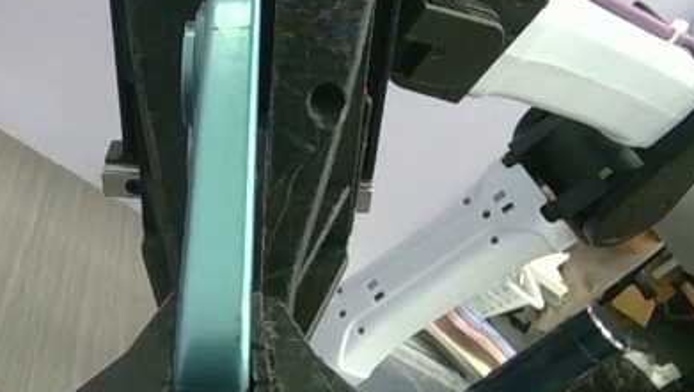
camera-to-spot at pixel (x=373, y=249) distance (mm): 938
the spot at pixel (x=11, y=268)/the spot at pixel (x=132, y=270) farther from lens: spot at pixel (x=132, y=270)
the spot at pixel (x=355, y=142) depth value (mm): 194
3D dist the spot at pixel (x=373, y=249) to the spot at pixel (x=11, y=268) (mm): 455
